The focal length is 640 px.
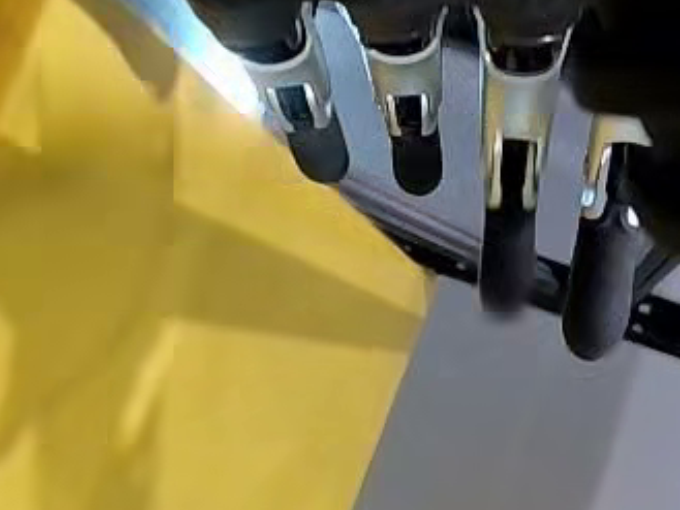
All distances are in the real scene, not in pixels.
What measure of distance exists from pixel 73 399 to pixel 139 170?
6.3 centimetres

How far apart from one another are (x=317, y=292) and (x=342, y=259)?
2.5 cm

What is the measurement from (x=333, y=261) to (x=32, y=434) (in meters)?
0.168

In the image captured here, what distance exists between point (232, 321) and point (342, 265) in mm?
96

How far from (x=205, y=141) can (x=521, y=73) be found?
10.5cm

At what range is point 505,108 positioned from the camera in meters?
0.147

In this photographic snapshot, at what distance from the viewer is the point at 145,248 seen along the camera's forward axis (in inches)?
7.67

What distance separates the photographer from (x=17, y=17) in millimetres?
148

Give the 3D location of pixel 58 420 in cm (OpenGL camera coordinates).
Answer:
(-7.1, -4.3, -17.9)

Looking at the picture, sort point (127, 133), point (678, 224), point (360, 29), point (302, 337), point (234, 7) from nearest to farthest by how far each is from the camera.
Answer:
1. point (678, 224)
2. point (234, 7)
3. point (360, 29)
4. point (127, 133)
5. point (302, 337)

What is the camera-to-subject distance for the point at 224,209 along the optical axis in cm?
22.5

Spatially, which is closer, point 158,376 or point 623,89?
point 623,89

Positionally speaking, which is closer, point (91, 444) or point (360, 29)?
point (360, 29)

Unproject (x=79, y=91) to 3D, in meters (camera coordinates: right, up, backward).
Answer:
(-0.057, 0.036, -0.163)

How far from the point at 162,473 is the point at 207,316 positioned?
55 mm

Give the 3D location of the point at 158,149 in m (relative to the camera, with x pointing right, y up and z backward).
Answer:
(-0.048, 0.028, -0.191)

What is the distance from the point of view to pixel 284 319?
285 millimetres

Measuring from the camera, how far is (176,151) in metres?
0.198

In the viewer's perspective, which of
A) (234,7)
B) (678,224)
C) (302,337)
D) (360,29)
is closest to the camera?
(678,224)

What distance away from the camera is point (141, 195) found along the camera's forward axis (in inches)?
7.45

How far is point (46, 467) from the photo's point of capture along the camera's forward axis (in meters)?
0.178

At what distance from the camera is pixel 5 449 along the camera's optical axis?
165 mm
